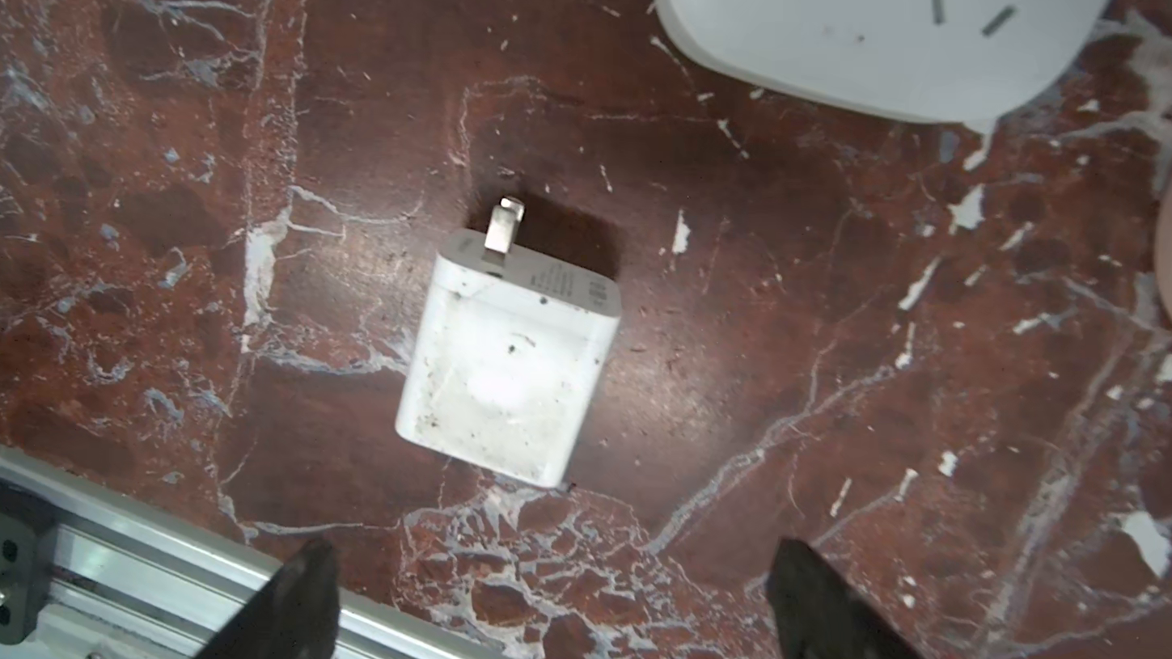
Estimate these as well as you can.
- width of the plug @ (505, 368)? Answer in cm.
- That'd be about 5.3 cm.
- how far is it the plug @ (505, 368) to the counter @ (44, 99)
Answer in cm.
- About 17.2 cm, straight-line.
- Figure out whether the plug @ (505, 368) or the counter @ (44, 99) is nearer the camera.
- I'd say the plug.
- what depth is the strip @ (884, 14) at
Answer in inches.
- I'd estimate 4.8 in.
